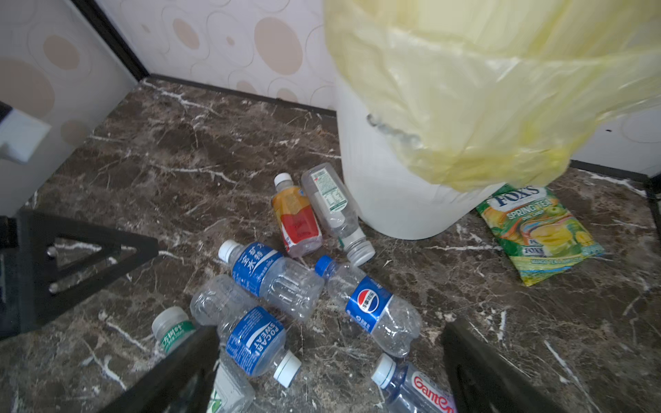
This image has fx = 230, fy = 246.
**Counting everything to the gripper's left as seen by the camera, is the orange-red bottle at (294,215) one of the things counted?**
yes

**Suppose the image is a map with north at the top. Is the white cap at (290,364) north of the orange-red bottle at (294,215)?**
no

